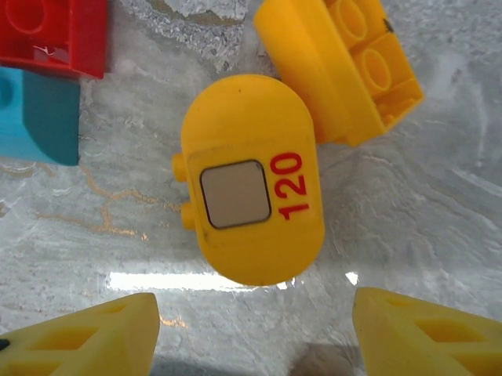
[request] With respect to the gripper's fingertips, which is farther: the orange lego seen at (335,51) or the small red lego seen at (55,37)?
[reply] small red lego
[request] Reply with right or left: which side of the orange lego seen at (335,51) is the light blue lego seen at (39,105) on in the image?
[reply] left
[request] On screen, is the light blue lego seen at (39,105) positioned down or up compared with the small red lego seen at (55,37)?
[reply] down
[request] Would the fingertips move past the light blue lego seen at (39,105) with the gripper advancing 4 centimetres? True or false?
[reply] true
